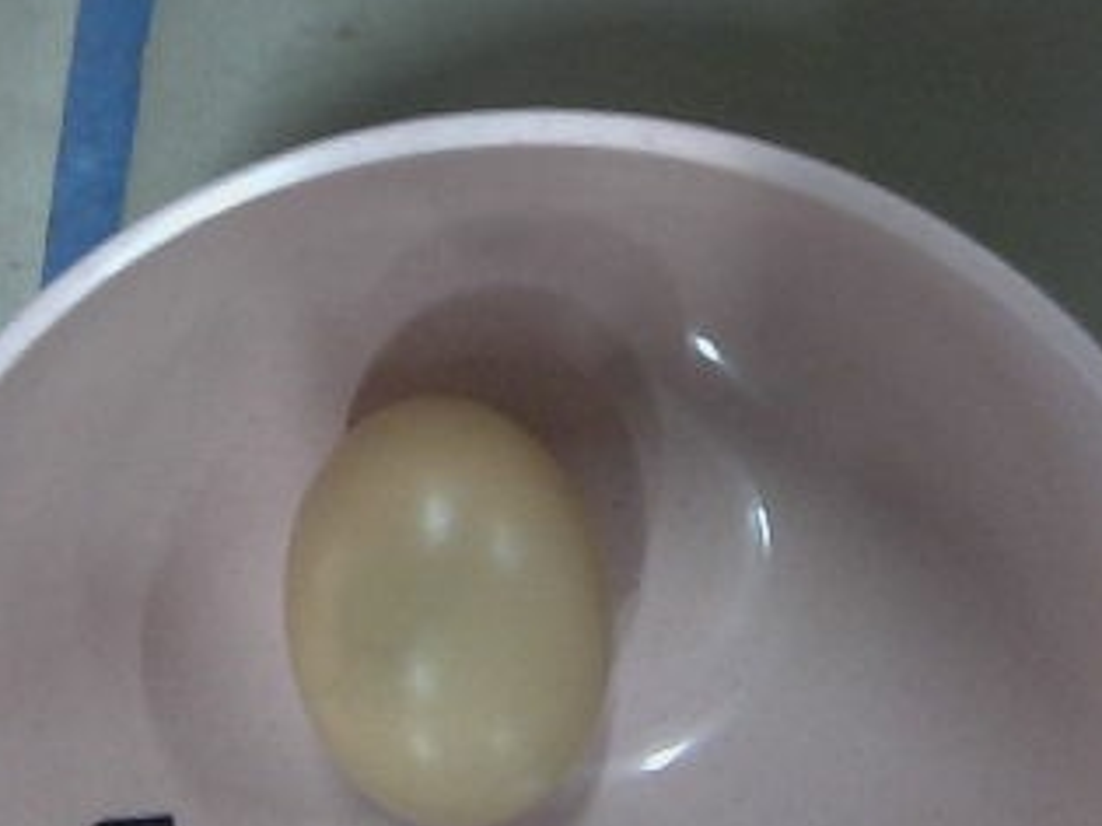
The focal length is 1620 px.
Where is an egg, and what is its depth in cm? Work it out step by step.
Position in the image: (446, 572)
Endpoints: (288, 614), (606, 614)
Apparent size = 606 - 288 = 318 px
True size ≈ 4.1 cm
Distance = focal length * true size / apparent size = 1620 * 4.1 / 318 = 20.9 cm
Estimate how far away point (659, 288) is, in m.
0.212
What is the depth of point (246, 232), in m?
0.164
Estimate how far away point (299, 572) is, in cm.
21.0
